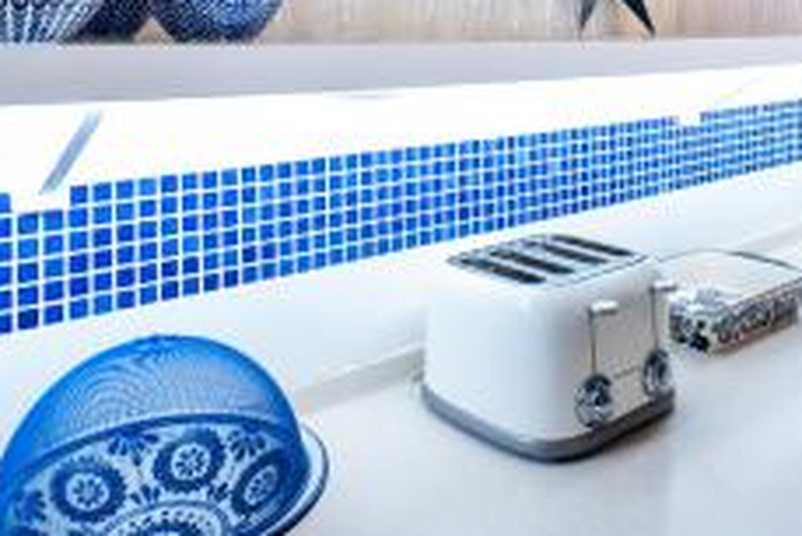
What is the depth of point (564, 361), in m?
1.266
